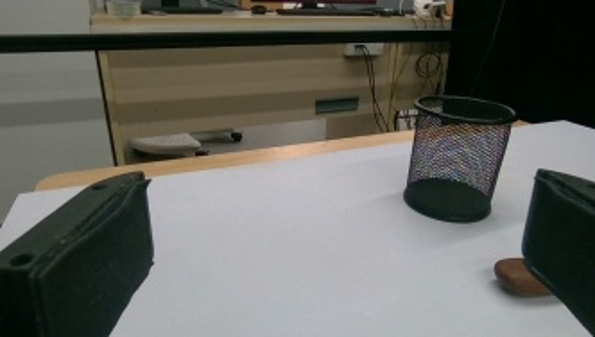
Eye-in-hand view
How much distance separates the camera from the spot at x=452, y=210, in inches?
13.9
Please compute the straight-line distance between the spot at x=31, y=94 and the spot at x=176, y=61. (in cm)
45.4
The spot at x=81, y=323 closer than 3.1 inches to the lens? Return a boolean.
True
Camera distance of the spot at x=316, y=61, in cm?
155.1
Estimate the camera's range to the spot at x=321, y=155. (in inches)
19.7
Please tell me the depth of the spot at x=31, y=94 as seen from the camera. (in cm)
118.1
